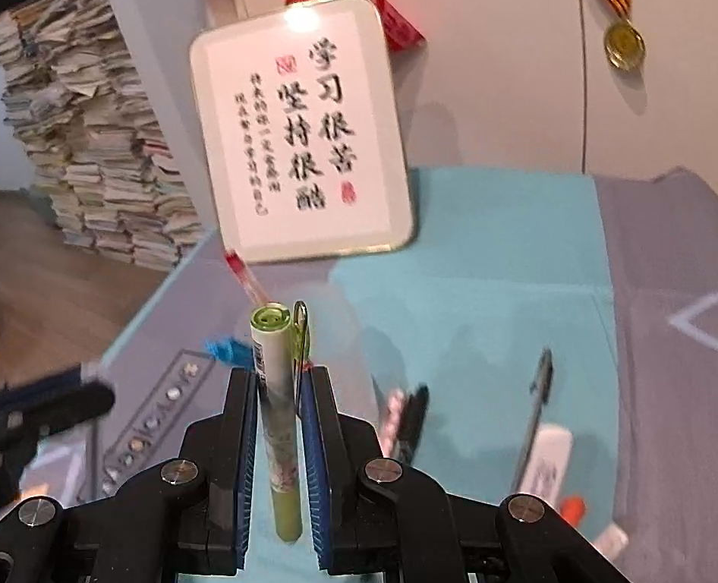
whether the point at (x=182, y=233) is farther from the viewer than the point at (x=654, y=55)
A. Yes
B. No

A

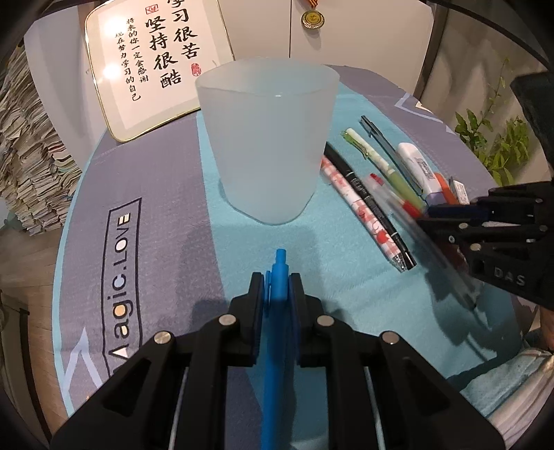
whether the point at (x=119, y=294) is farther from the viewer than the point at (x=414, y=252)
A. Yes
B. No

B

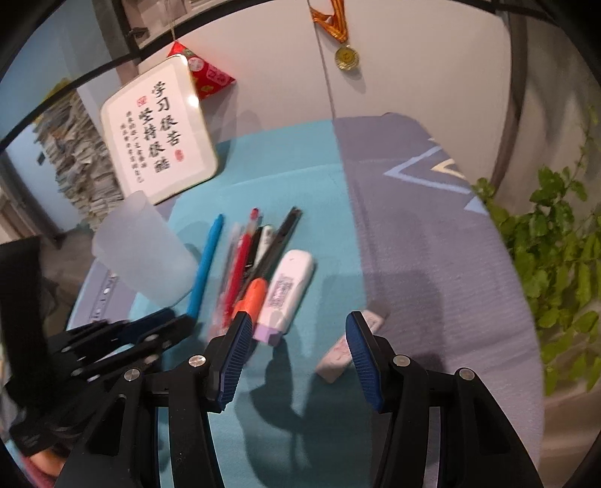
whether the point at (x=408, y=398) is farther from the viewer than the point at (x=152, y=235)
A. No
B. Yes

A

